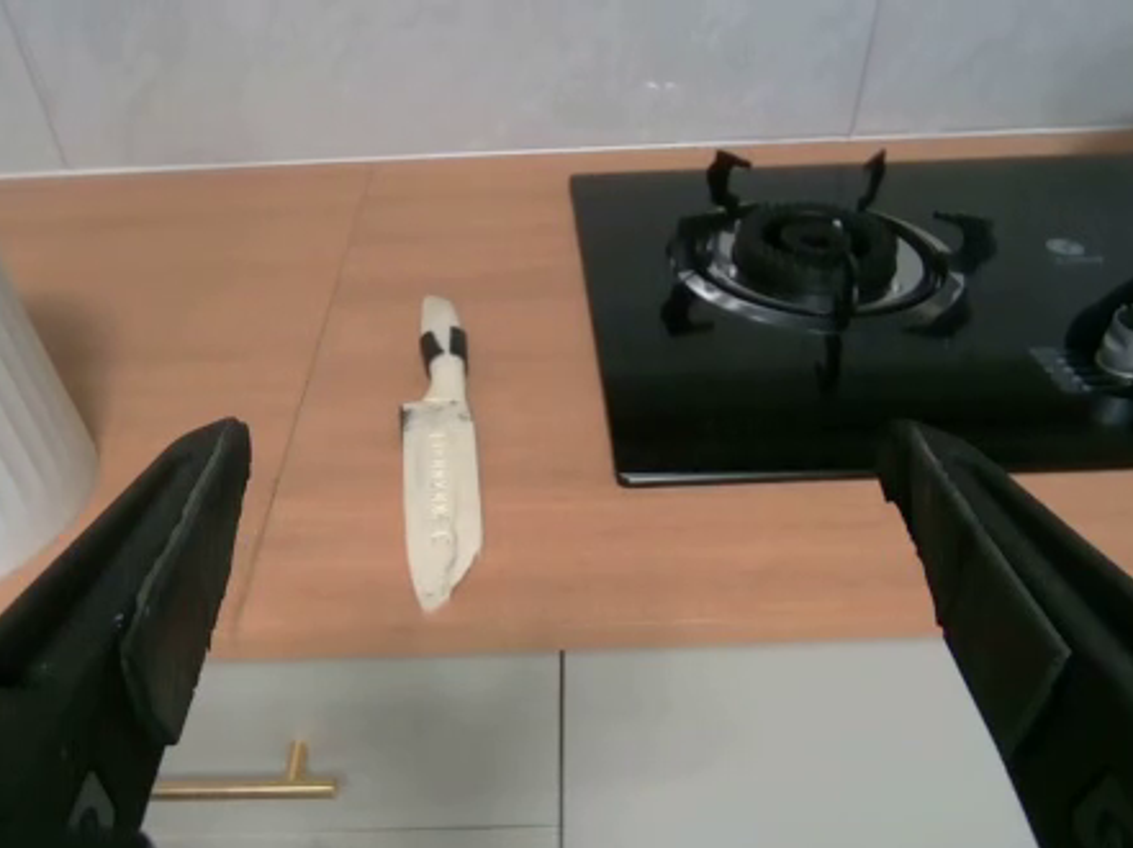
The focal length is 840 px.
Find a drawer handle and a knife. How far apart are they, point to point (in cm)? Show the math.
Drawer handle: pixel (296, 785), depth ≈ 51.0 cm
Knife: pixel (440, 432), depth ≈ 49.3 cm
Difference across the image ≈ 23.3 cm
Depth difference = 51.0 − 49.3 = 1.7 cm
Total distance = √(difference across the image² + depth difference²) = √(23.3² + 1.7²) = 23.4 cm
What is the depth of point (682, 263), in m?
0.65
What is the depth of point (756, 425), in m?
0.51
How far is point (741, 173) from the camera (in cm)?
78.1
